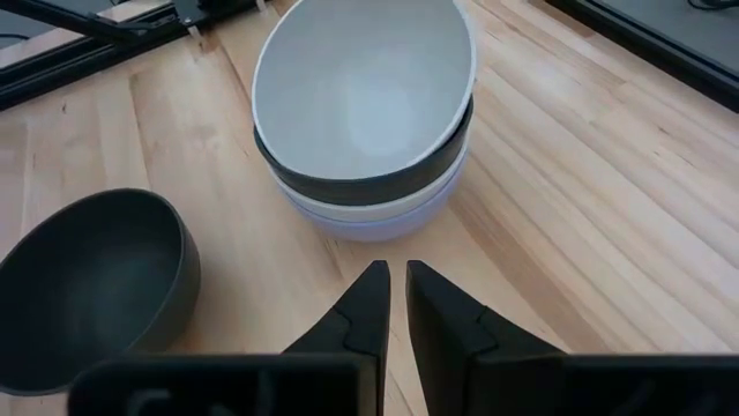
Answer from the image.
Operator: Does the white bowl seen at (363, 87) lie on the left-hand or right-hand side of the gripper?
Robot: Left.
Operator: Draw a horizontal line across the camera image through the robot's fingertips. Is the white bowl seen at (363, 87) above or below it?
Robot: Above.
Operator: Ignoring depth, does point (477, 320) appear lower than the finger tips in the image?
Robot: Yes.
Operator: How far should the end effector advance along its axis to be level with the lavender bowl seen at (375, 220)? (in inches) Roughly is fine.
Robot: Approx. 5 inches.
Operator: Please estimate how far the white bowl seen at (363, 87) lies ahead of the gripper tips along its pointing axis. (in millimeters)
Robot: Approx. 208 millimeters.
